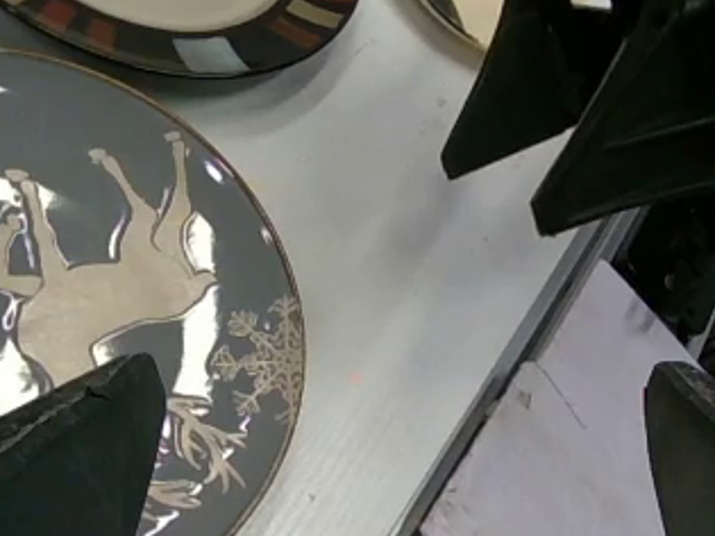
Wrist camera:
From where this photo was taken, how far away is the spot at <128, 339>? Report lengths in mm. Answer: Approximately 352 millimetres.
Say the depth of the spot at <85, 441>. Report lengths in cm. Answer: Approximately 12.4 centimetres.
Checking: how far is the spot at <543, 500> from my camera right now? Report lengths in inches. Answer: Approximately 16.4 inches.
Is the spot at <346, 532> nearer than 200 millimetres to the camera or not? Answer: No.
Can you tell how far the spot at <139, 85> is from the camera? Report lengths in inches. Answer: Approximately 15.7 inches.
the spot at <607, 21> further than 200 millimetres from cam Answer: Yes.
